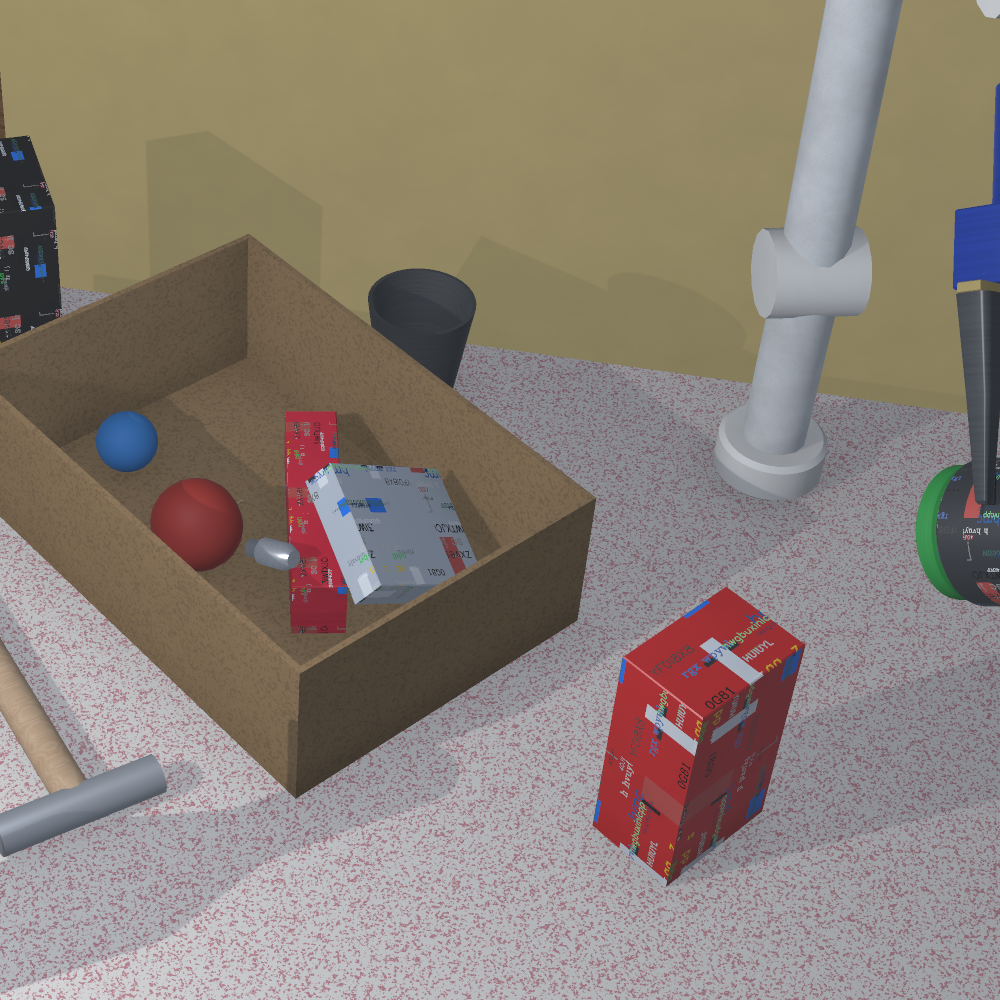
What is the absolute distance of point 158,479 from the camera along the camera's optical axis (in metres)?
1.607

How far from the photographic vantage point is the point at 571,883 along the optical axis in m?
1.366

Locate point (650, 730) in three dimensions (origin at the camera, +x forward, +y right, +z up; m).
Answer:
(1.305, 0.092, -0.140)

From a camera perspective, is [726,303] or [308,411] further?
[726,303]

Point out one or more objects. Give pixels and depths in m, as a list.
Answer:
- plug (273, 553): 1.473 m
- cup (424, 312): 1.709 m

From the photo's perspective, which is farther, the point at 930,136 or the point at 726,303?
the point at 726,303

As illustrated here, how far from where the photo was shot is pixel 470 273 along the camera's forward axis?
6.504ft

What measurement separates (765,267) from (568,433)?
9.15 inches

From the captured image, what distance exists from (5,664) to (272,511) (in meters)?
0.251

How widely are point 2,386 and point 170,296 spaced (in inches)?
5.92

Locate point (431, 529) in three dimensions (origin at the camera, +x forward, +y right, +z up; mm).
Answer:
(1511, -48, -21)

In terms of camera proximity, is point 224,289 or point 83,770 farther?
point 224,289

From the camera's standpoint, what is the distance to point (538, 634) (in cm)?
150.9

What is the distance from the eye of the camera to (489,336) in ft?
6.656

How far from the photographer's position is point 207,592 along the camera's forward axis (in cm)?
136.4

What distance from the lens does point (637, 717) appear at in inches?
51.53

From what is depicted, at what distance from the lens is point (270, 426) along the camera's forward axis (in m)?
1.662

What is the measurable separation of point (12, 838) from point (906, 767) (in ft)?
1.955
